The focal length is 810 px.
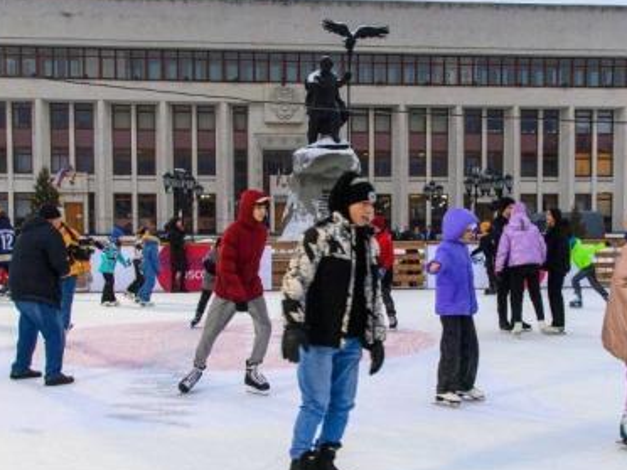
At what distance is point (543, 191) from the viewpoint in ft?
177

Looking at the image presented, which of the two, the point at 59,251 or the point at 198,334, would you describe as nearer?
the point at 59,251

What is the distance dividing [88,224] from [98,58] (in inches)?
409

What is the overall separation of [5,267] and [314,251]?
45.4ft

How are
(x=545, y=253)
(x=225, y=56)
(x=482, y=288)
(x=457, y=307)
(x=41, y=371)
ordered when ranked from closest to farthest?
(x=457, y=307), (x=41, y=371), (x=545, y=253), (x=482, y=288), (x=225, y=56)

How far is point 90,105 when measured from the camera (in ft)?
168

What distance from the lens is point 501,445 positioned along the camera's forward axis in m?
5.16

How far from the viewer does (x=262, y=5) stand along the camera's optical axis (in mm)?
51050

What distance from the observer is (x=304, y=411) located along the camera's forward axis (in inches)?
160

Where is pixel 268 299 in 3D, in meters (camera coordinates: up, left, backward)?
(-1.25, 0.86, -15.90)

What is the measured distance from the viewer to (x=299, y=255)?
13.2ft

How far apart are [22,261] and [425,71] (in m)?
47.9

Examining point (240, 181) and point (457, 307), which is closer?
point (457, 307)

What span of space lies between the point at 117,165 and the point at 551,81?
1133 inches

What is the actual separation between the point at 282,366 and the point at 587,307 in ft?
24.1

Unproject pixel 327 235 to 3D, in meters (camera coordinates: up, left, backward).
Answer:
(0.00, -0.07, -4.00)

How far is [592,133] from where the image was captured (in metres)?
53.2

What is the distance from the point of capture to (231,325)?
443 inches

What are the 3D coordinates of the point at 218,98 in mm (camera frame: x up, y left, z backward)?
(8554, 5934, -51085)

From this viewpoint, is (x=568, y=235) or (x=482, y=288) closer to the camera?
(x=568, y=235)

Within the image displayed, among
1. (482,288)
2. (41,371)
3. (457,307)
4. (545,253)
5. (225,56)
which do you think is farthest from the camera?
(225,56)

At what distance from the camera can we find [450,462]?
189 inches

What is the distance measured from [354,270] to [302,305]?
338 millimetres
